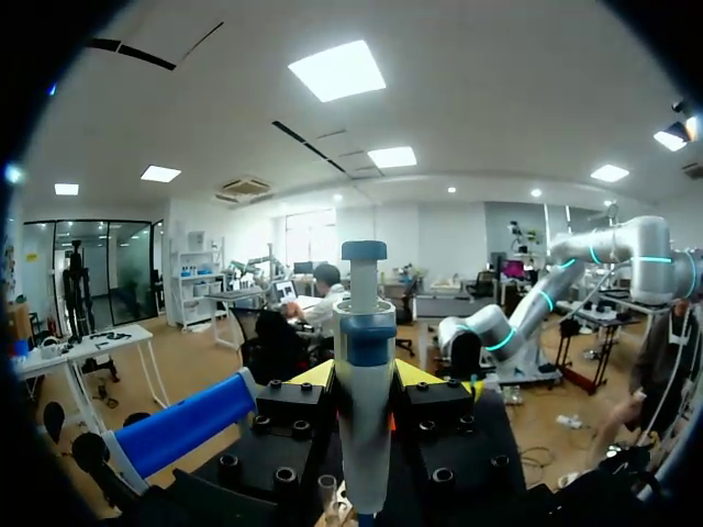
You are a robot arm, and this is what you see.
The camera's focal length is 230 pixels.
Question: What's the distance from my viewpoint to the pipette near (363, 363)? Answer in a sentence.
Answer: Seen from the camera, the pipette near (363, 363) lies at a depth of 0.3 feet.

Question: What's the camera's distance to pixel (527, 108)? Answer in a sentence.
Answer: In this image, the depth of pixel (527, 108) is roughly 4.5 feet.

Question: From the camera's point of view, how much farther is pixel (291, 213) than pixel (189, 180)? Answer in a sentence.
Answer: With pixel (189, 180) set to zero depth, pixel (291, 213) sits at 9.3 feet.

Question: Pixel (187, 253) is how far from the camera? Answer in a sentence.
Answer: Along the camera's viewing axis, pixel (187, 253) is 11.4 feet out.

